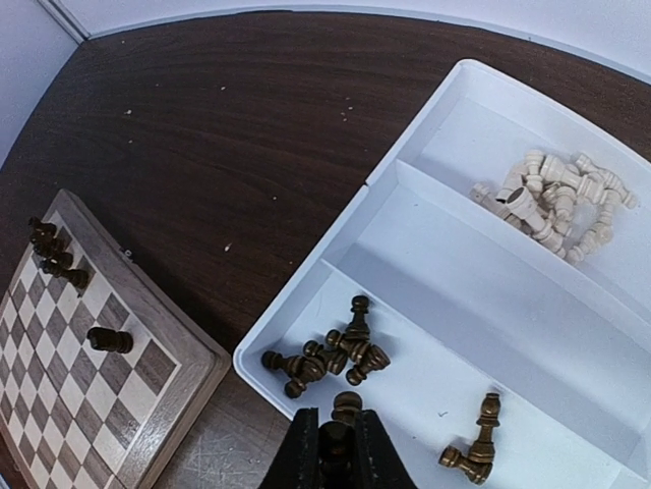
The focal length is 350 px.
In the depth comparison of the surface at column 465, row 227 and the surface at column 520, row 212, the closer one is the surface at column 520, row 212.
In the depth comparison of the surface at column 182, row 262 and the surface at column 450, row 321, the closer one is the surface at column 450, row 321.
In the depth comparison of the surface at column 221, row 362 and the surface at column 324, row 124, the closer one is the surface at column 221, row 362.
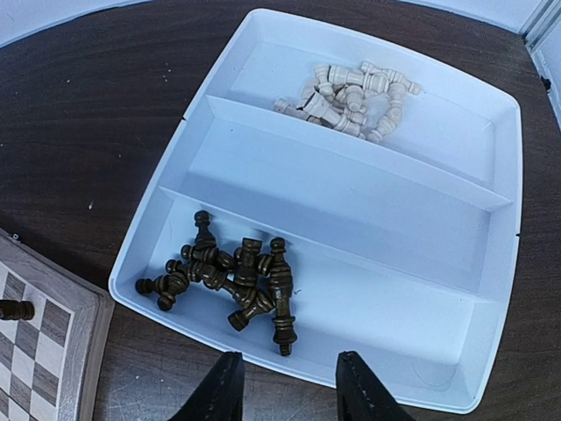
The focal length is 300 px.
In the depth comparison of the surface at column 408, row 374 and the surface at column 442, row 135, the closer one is the surface at column 408, row 374.
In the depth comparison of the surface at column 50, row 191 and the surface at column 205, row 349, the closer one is the surface at column 205, row 349.
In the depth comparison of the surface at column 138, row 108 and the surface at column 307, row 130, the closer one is the surface at column 307, row 130.
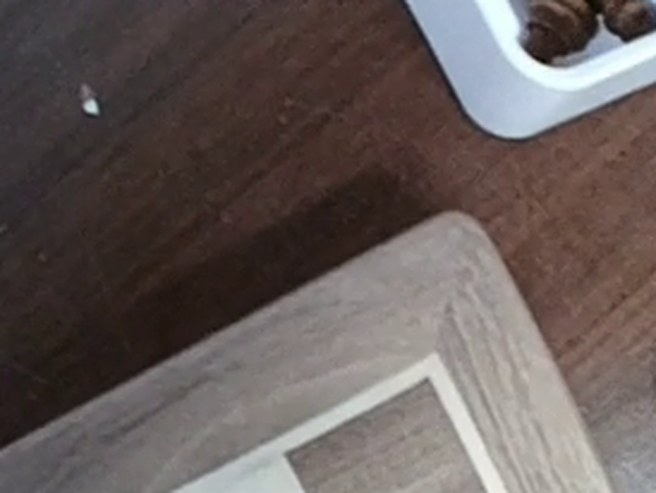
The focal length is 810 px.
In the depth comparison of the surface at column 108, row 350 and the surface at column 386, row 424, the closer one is the surface at column 386, row 424.
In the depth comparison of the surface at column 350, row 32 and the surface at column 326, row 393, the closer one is the surface at column 326, row 393.
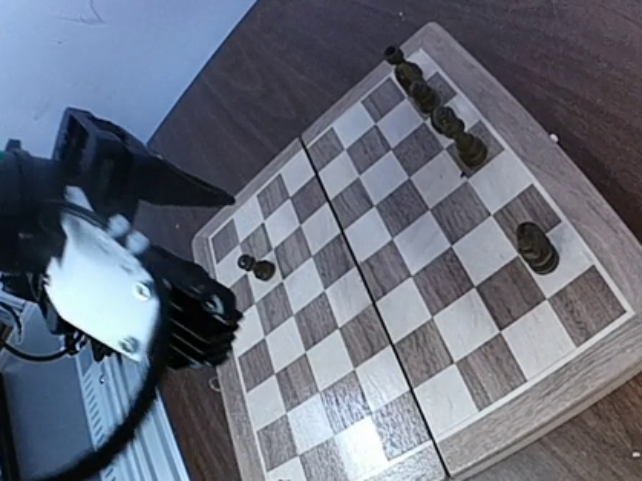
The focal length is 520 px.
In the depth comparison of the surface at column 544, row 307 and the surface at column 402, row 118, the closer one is the surface at column 544, row 307.
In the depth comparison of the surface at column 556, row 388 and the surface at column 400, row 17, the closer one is the surface at column 556, row 388.
